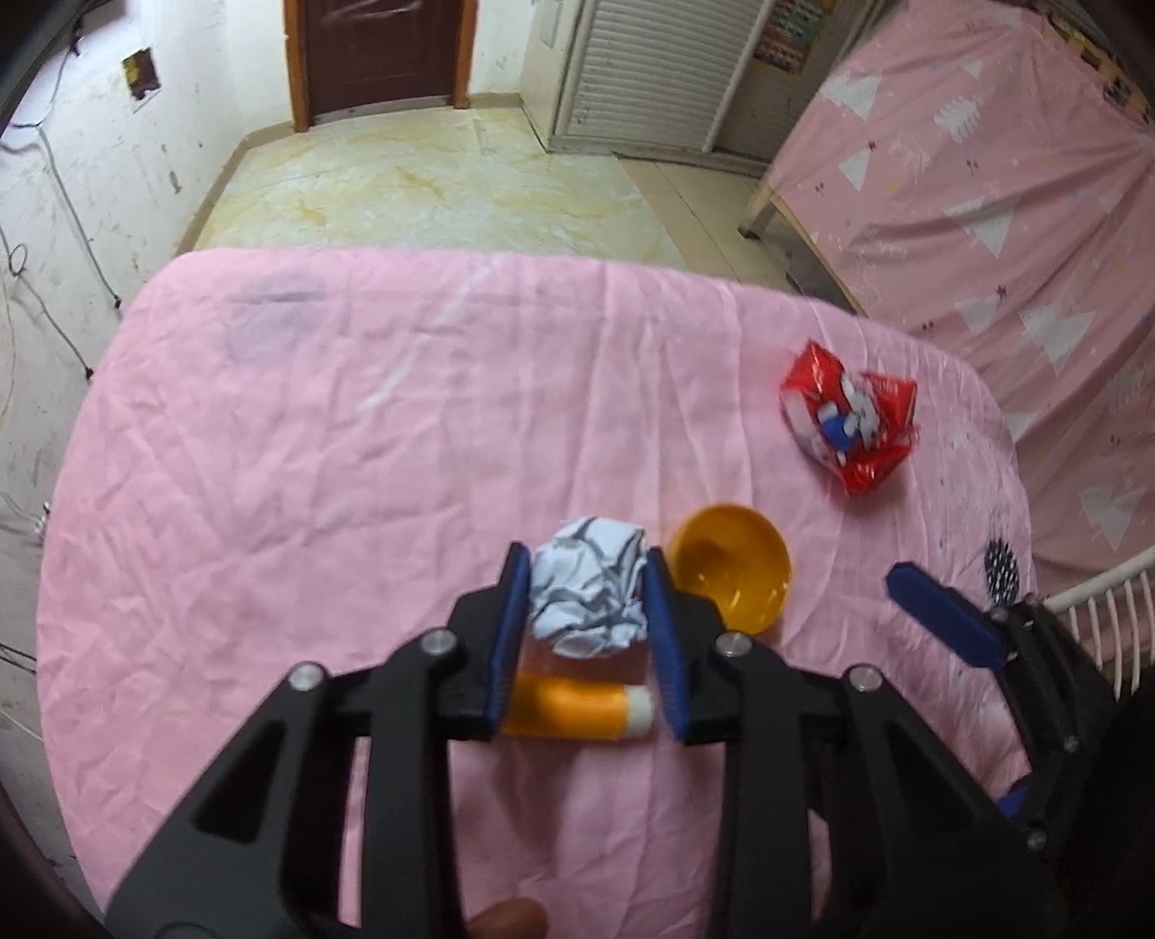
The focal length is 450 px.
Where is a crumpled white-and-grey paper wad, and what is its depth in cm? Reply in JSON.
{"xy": [589, 589], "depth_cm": 10.5}
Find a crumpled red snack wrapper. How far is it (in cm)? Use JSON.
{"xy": [849, 423], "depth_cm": 15.0}
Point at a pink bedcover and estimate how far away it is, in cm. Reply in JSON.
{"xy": [325, 448], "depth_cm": 13.0}
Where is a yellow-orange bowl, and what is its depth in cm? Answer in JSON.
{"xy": [730, 578], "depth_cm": 14.0}
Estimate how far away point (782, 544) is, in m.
0.128
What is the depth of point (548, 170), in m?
1.484
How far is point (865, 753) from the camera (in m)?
0.047
